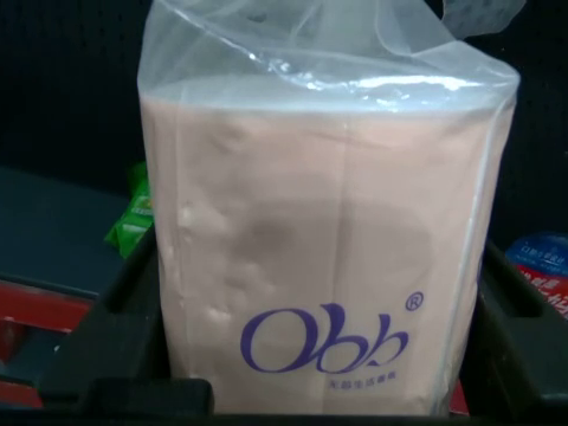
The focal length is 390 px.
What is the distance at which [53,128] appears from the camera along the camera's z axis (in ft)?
1.440

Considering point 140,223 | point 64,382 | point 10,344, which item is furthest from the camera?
point 10,344

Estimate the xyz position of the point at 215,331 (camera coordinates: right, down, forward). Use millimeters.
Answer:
(-13, 23, 74)

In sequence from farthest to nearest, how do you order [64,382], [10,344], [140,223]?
1. [10,344]
2. [140,223]
3. [64,382]

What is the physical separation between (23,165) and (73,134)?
3.11 inches

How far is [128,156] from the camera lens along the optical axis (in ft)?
1.499

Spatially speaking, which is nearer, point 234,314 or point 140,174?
point 234,314

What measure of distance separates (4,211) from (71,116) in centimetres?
12.6

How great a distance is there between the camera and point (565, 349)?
0.072 meters

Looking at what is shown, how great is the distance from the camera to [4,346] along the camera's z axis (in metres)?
0.662

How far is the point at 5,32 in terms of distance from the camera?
38.9cm

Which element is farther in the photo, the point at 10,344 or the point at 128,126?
the point at 10,344

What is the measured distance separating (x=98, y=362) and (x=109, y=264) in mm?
371

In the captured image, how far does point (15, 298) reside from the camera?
36.9 centimetres

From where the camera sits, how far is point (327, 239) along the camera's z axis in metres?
0.067

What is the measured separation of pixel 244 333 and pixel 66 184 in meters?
0.466

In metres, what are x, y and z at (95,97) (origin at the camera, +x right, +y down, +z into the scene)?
(-0.209, -0.128, 0.422)

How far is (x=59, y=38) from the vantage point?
39.1 centimetres

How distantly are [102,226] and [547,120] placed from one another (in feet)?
1.770

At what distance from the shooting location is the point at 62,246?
0.405 metres

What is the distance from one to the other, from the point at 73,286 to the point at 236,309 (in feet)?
1.220

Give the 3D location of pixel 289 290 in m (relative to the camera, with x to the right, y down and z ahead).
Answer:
(0.001, 0.014, 0.070)
